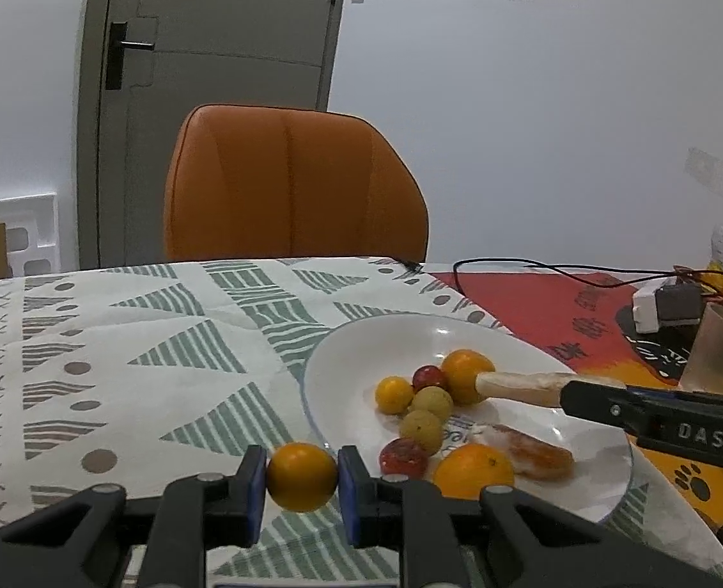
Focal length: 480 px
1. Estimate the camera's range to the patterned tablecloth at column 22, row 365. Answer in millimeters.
255
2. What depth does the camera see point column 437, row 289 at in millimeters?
477
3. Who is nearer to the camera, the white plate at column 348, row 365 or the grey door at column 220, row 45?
white plate
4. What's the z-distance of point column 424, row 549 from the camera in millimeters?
71
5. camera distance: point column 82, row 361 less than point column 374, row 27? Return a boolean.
True
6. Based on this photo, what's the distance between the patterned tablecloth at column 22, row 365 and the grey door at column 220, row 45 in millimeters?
1462
